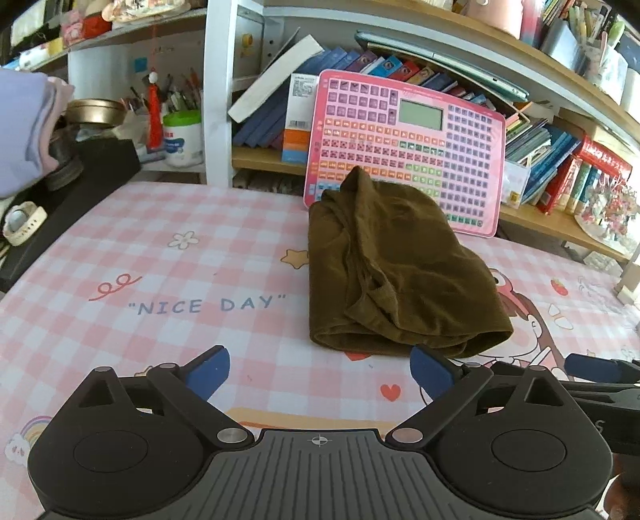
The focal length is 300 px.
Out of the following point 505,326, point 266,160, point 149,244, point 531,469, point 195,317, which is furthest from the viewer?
point 266,160

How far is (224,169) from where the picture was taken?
0.43 metres

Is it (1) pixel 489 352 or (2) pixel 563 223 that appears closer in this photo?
(1) pixel 489 352

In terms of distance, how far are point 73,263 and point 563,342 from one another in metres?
0.61

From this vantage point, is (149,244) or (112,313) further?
(149,244)

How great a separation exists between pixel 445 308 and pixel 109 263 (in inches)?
14.02

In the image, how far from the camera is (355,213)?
0.29 meters

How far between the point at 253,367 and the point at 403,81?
0.47 metres

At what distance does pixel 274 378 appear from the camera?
21.5cm

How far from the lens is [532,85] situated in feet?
1.35

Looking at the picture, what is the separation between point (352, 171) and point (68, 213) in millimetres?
411

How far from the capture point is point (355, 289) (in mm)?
226

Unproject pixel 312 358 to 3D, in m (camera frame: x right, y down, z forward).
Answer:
(-0.007, 0.066, 0.234)

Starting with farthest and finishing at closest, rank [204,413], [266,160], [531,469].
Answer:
[266,160] > [204,413] > [531,469]

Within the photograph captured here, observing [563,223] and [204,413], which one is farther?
[563,223]

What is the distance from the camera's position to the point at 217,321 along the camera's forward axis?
24.8 cm

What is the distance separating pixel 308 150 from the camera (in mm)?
426

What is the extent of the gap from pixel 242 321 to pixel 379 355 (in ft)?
0.40

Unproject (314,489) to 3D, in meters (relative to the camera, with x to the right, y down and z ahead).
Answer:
(-0.001, 0.039, 0.044)

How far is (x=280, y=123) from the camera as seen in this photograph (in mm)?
455

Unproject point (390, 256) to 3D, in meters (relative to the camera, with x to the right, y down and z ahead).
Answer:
(0.066, -0.018, 0.278)

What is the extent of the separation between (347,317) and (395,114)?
31.9 cm

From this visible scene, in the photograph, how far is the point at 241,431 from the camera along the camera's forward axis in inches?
2.39
